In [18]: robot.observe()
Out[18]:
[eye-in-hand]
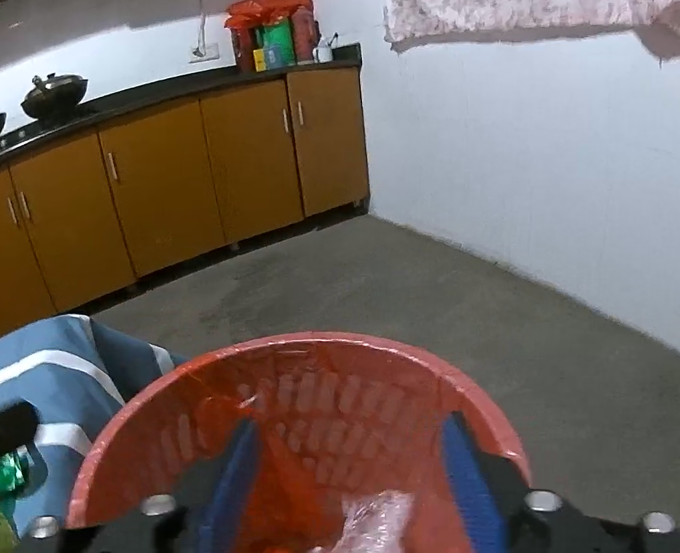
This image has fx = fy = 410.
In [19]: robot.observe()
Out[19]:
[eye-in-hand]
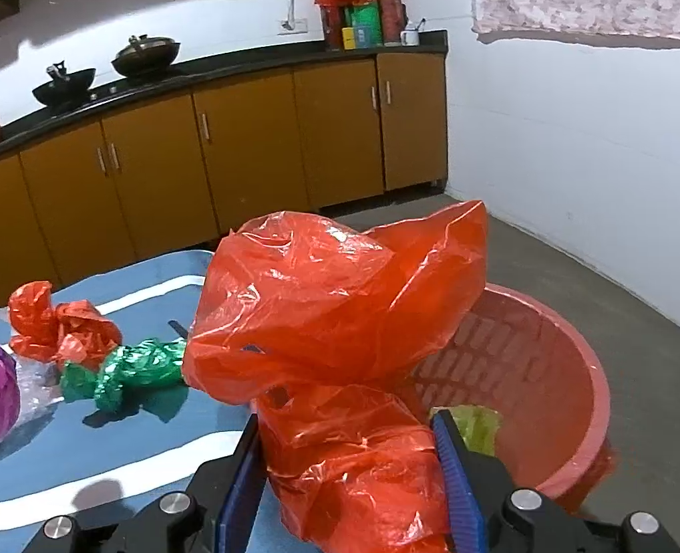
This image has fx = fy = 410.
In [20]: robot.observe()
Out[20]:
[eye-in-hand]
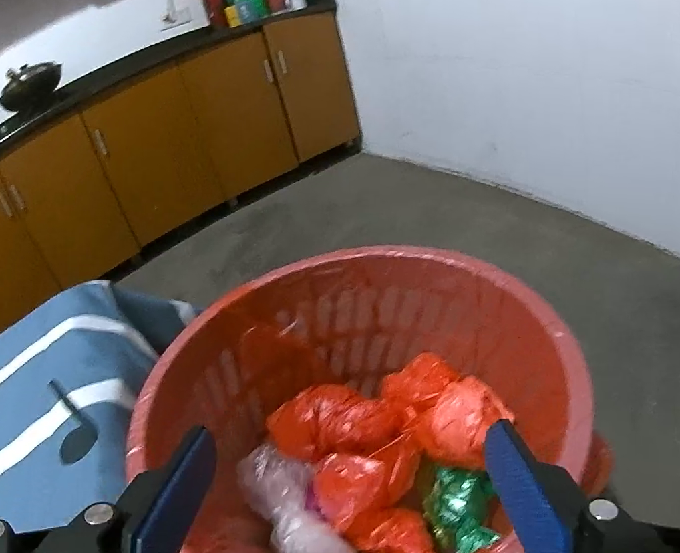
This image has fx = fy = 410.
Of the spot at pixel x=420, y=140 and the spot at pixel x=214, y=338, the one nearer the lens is the spot at pixel x=214, y=338.
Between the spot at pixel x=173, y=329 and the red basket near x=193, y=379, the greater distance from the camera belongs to the spot at pixel x=173, y=329.
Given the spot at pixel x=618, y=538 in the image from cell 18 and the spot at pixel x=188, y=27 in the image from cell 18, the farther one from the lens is the spot at pixel x=188, y=27 in the image from cell 18.
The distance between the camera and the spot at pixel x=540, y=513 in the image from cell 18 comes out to 7 centimeters.
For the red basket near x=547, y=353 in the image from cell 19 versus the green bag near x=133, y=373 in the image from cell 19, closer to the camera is the green bag.
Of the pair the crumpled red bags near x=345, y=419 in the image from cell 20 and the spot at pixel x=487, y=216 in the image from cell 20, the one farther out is the spot at pixel x=487, y=216 in the image from cell 20.
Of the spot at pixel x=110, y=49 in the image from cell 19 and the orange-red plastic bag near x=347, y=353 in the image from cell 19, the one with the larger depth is the spot at pixel x=110, y=49 in the image from cell 19.
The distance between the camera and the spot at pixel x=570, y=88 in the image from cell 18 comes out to 96 centimeters.
